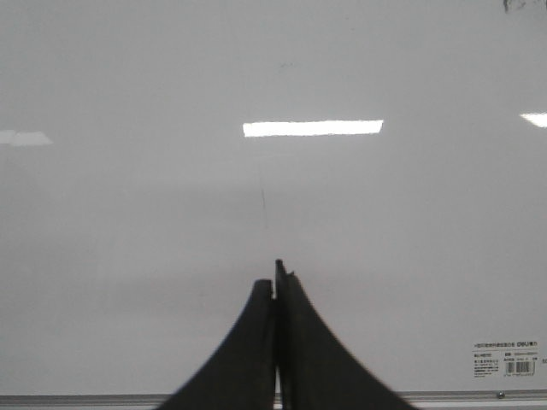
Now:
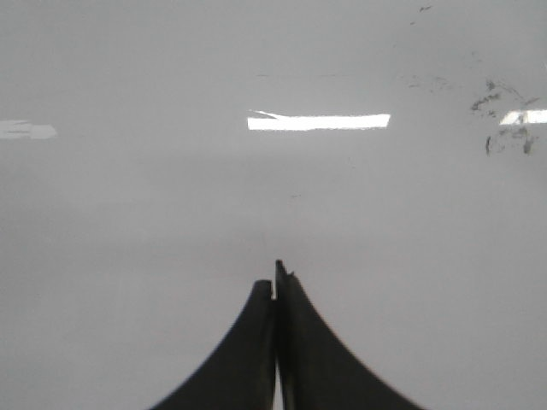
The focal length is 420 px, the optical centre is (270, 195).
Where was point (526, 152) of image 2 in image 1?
out of view
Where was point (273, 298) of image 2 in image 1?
on the gripper
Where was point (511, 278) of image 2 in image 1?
[536, 160]
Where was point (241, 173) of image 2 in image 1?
[222, 40]
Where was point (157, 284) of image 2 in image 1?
[126, 175]
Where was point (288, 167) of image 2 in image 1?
[277, 33]
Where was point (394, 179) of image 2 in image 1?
[399, 45]
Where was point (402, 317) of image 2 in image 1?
[411, 209]
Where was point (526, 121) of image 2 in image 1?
out of view
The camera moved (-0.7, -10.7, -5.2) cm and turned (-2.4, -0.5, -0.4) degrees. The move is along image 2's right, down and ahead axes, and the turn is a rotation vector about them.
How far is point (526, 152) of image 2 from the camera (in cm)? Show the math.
In image 1: out of view, so can't triangulate
Depth by eye ≈ 34.5 cm
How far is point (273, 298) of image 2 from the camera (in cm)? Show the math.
In image 1: it moves with the camera, so can't triangulate
Depth by eye ≈ 10.4 cm
